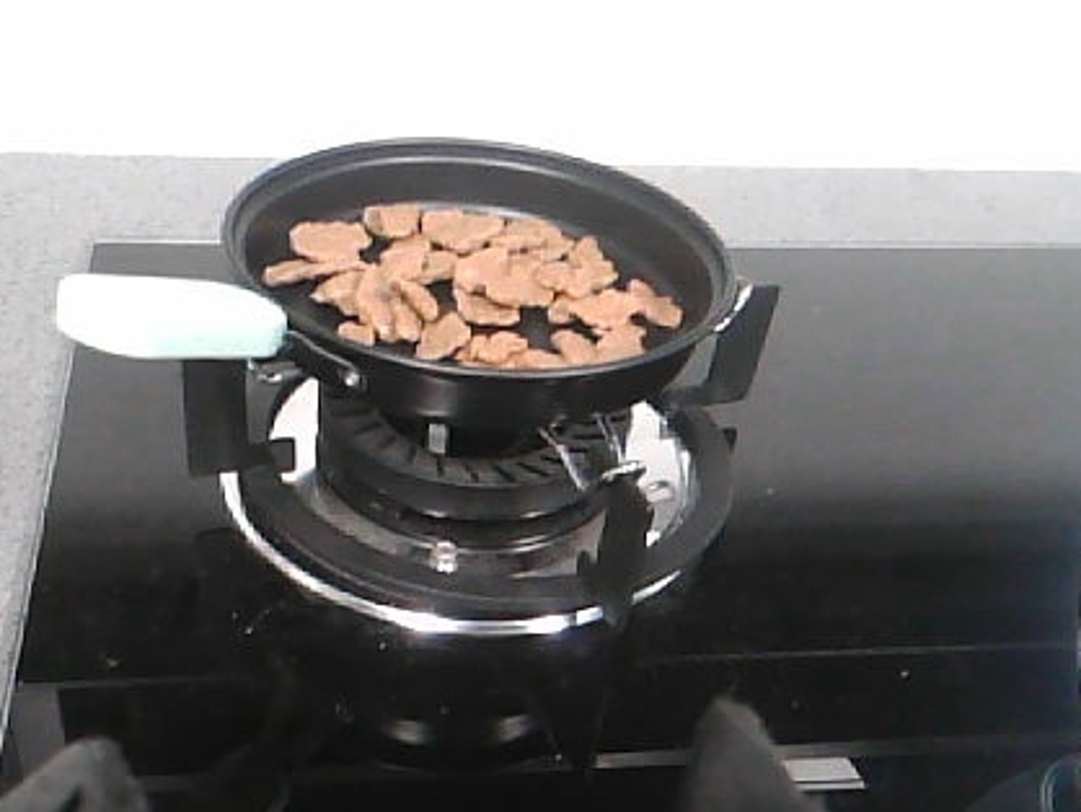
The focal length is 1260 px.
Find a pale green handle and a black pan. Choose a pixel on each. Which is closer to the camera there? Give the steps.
Pale green handle: pixel (146, 319), depth ≈ 29.9 cm
Black pan: pixel (658, 241), depth ≈ 44.7 cm
Comparison: 29.9 < 44.7
Answer: pale green handle
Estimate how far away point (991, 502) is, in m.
0.473
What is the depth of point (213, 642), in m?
0.393
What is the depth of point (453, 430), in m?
0.407
